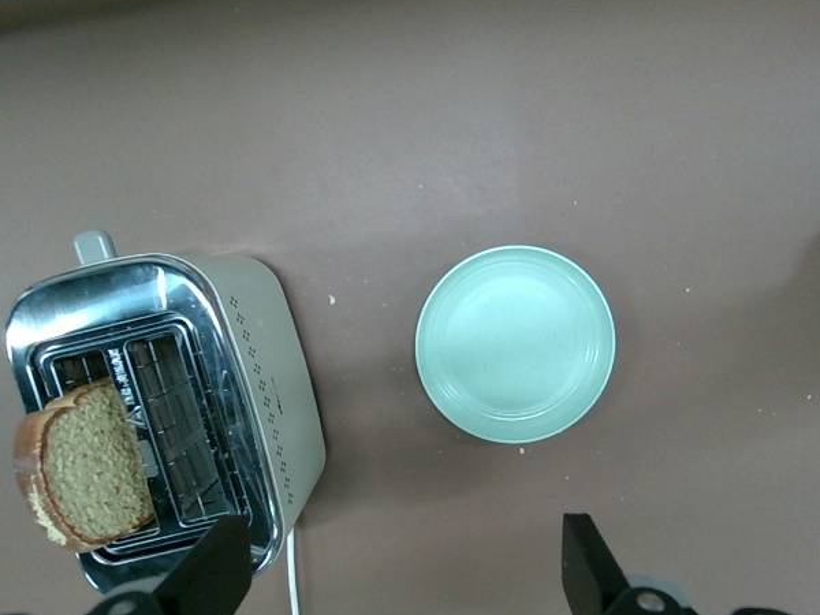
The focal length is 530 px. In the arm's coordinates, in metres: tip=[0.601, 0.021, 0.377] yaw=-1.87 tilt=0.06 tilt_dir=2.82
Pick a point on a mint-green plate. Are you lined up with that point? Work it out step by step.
Mint-green plate: pixel (514, 332)
Where the gripper would land: (432, 332)
Offset right in the image ≈ 0.085 m
Offset up in the image ≈ -0.003 m
Image right, in the arm's axes = (cos(yaw), sin(yaw)) = (cos(-1.87), sin(-1.87)) = (-0.295, -0.956)
Image up, in the arm's axes = (-sin(yaw), cos(yaw)) = (0.956, -0.295)
Move = offset right * image right + offset up * image up = 0.085 * (-0.295, -0.956) + (-0.003) * (0.956, -0.295) = (-0.028, -0.080) m
Target = tip + move = (0.601, 0.021) + (-0.028, -0.080) = (0.573, -0.059) m
Distance to move = sqrt((-0.028)^2 + (-0.080)^2) = 0.085 m
Lined up (within 0.02 m)? 0.085 >= 0.02, so no
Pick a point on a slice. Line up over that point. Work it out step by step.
Slice: pixel (79, 472)
Where the gripper would land: (432, 332)
Offset right in the image ≈ -0.229 m
Offset up in the image ≈ -0.056 m
Image right, in the arm's axes = (cos(yaw), sin(yaw)) = (cos(-1.87), sin(-1.87)) = (-0.295, -0.956)
Image up, in the arm's axes = (-sin(yaw), cos(yaw)) = (0.956, -0.295)
Move = offset right * image right + offset up * image up = -0.229 * (-0.295, -0.956) + (-0.056) * (0.956, -0.295) = (0.014, 0.235) m
Target = tip + move = (0.601, 0.021) + (0.014, 0.235) = (0.615, 0.256) m
Distance to move = sqrt(0.014^2 + 0.235^2) = 0.235 m
Lined up to begin with (within 0.02 m)? 0.235 >= 0.02, so no
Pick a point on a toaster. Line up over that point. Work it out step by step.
Toaster: pixel (193, 335)
Where the gripper would land: (432, 332)
Offset right in the image ≈ -0.159 m
Offset up in the image ≈ 0.028 m
Image right, in the arm's axes = (cos(yaw), sin(yaw)) = (cos(-1.87), sin(-1.87)) = (-0.295, -0.956)
Image up, in the arm's axes = (-sin(yaw), cos(yaw)) = (0.956, -0.295)
Move = offset right * image right + offset up * image up = -0.159 * (-0.295, -0.956) + 0.028 * (0.956, -0.295) = (0.074, 0.144) m
Target = tip + move = (0.601, 0.021) + (0.074, 0.144) = (0.675, 0.165) m
Distance to move = sqrt(0.074^2 + 0.144^2) = 0.162 m
Lined up to begin with (within 0.02 m)? 0.162 >= 0.02, so no
